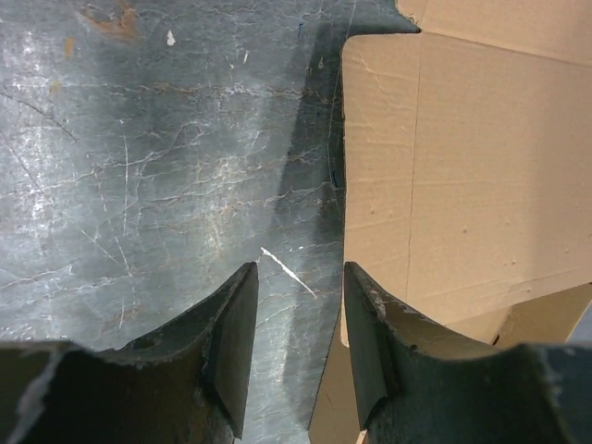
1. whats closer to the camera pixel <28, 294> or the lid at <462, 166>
pixel <28, 294>
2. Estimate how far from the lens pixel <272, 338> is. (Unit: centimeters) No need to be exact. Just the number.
27
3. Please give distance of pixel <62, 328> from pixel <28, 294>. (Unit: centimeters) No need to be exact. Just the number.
3
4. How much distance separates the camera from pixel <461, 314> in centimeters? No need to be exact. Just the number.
25
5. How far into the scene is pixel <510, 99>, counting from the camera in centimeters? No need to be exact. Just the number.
23
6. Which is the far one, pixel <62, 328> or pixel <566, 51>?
pixel <566, 51>
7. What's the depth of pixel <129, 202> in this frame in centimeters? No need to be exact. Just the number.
17
